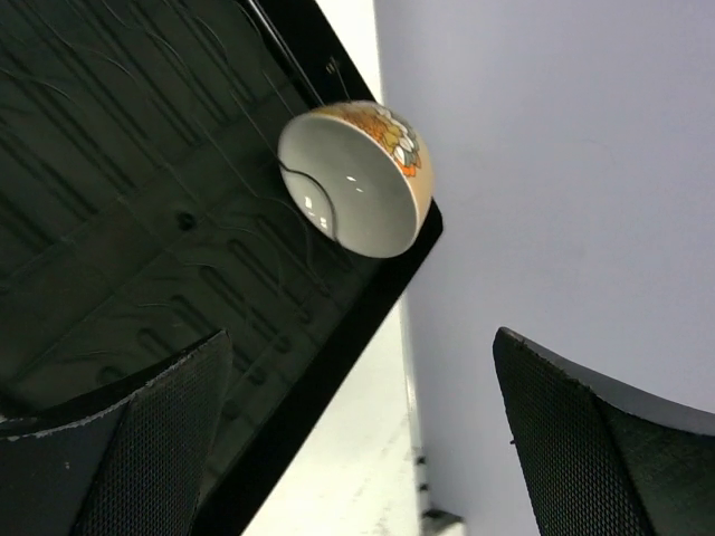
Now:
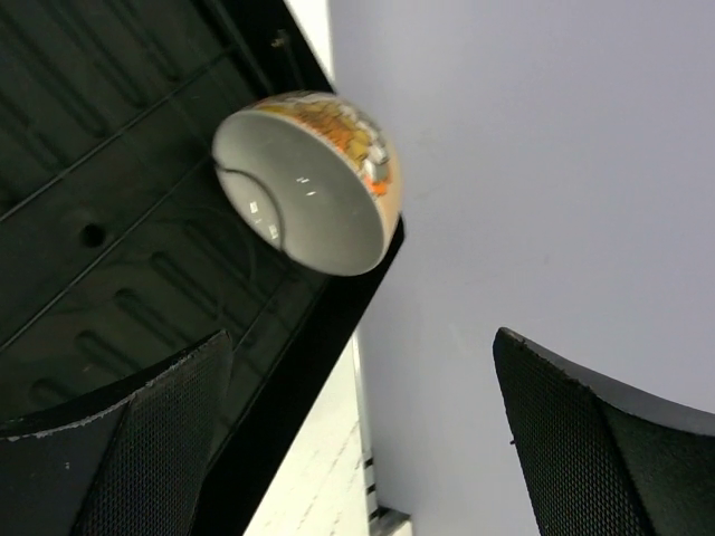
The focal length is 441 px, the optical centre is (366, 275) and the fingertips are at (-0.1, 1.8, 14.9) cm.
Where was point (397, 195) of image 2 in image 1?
[428, 181]
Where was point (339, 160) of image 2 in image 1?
[374, 145]
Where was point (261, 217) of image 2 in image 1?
[316, 210]
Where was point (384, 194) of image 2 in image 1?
[414, 176]
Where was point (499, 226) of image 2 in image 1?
[538, 223]
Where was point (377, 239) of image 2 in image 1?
[410, 218]
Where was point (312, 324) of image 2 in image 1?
[360, 304]
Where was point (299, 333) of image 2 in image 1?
[349, 310]
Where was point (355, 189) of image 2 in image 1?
[389, 171]
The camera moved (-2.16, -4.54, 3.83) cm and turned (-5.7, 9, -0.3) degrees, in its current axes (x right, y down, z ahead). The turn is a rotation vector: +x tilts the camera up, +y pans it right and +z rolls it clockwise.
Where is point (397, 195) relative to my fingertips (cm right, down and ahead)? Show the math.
Same point in image 1: (428, 181)
Lens distortion: small
Without the rotation = (428, 181) rotated by (5.7, -9, 0.3) degrees = (360, 135)
Disparity in y = 135 - 195 = -60 px
Pixels from centre = 135 - 275 = -140 px
Depth = (focal length * move down - pixels from centre * move ahead) / disparity = (441 * (-4.54) - (-140) * 3.83) / (-60) = (-2002.14 - (-536.2)) / (-60) = -1465.94 / (-60) = 24.4 cm
Right of the camera = (x - centre x) * depth / focal length = (397 - 366) * 24.4 / 441 = 1.7 cm
Down from the camera = (y - centre y) * depth / focal length = (195 - 275) * 24.4 / 441 = -4.4 cm
Offset = (right, down, depth) - fingertips = (1.7, -4.4, 24.4) - (-0.1, 1.8, 14.9) = (1.8, -6.2, 9.5) cm
Between the fingers? no
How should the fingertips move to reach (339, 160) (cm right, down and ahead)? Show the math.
Same point in image 1: (374, 145)
Lens distortion: small
Without the rotation = (374, 145) rotated by (5.7, -9, 0.3) degrees = (304, 94)
Disparity in y = 94 - 160 = -66 px
Pixels from centre = 94 - 275 = -181 px
Depth = (focal length * move down - pixels from centre * move ahead) / disparity = (441 * (-4.54) - (-181) * 3.83) / (-66) = (-2002.14 - (-693.23)) / (-66) = -1308.91 / (-66) = 19.8 cm
Right of the camera = (x - centre x) * depth / focal length = (339 - 366) * 19.8 / 441 = -1.2 cm
Down from the camera = (y - centre y) * depth / focal length = (160 - 275) * 19.8 / 441 = -5.2 cm
Offset = (right, down, depth) - fingertips = (-1.2, -5.2, 19.8) - (-0.1, 1.8, 14.9) = (-1.1, -7.0, 4.9) cm
Between the fingers? no
